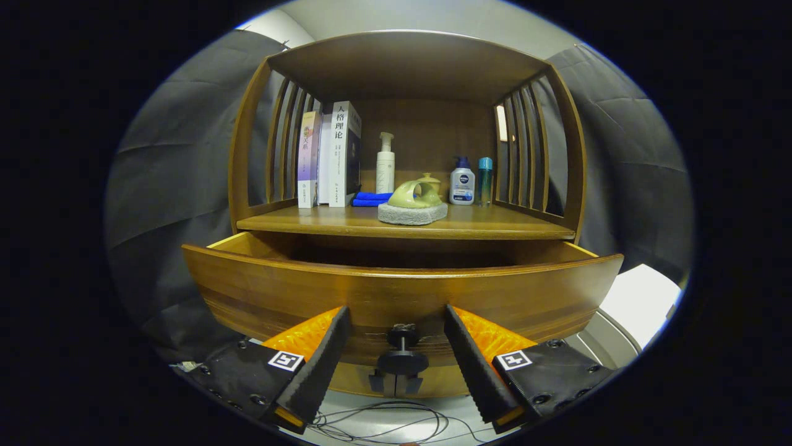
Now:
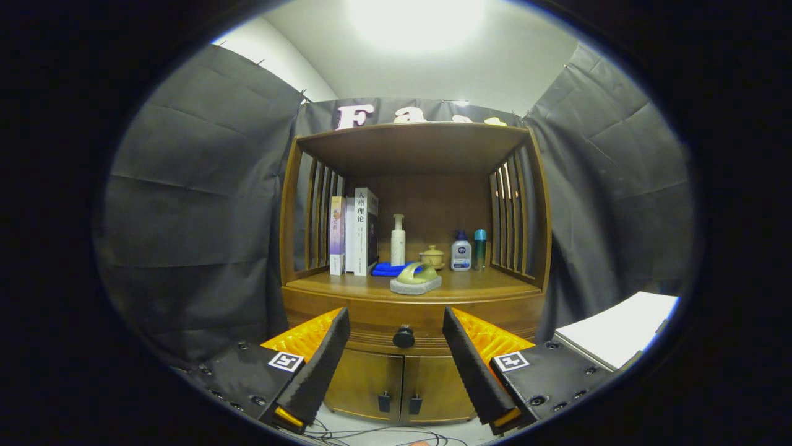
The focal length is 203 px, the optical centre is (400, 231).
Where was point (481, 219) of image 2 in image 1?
[484, 151]
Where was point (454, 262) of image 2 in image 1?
[454, 194]
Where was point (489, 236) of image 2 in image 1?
[494, 168]
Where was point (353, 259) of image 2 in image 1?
[328, 188]
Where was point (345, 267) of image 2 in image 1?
[318, 198]
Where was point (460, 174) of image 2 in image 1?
[459, 100]
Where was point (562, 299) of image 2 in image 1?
hidden
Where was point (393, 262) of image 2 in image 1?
[379, 190]
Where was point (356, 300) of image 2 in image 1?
[334, 236]
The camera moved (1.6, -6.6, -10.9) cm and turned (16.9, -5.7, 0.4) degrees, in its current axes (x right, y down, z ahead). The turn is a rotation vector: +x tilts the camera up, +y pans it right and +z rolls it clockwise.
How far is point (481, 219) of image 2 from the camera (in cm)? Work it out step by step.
Same point in image 1: (484, 151)
Lens distortion: too large to triangulate
Depth ≈ 65.8 cm
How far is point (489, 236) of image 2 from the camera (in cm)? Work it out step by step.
Same point in image 1: (494, 168)
Lens distortion: too large to triangulate
Depth ≈ 64.7 cm
